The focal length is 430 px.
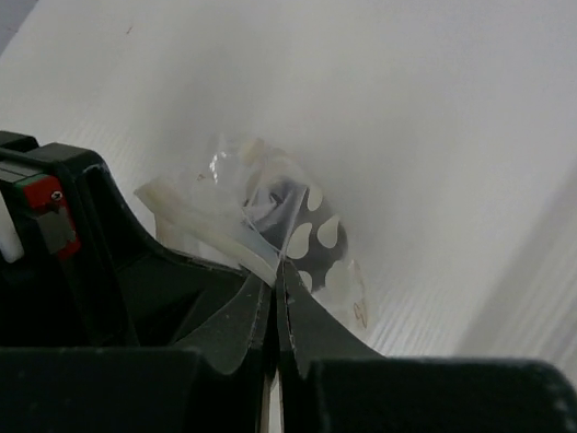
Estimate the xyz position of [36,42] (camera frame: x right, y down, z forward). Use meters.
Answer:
(-0.167, -0.116, 0.279)

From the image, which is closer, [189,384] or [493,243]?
[189,384]

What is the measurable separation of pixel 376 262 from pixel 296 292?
170 mm

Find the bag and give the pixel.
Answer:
[226,168]

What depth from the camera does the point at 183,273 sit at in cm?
14.8

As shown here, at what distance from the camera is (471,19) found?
0.287m

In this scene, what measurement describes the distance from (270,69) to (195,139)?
0.068m

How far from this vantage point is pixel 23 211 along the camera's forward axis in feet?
0.307

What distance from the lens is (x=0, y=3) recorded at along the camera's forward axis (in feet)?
0.301

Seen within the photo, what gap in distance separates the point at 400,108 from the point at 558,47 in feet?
0.389

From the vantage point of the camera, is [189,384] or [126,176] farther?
[126,176]

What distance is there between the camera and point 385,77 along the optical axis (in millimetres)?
282

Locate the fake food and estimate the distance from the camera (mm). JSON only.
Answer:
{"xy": [315, 256], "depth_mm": 258}

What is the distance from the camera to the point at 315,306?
0.101 meters

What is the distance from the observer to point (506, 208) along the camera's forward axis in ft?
0.908

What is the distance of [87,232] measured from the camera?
104 mm

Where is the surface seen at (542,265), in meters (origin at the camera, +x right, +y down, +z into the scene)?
(0.163, 0.031, 0.274)

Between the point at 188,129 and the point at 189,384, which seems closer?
the point at 189,384

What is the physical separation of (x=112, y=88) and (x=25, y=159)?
196 mm
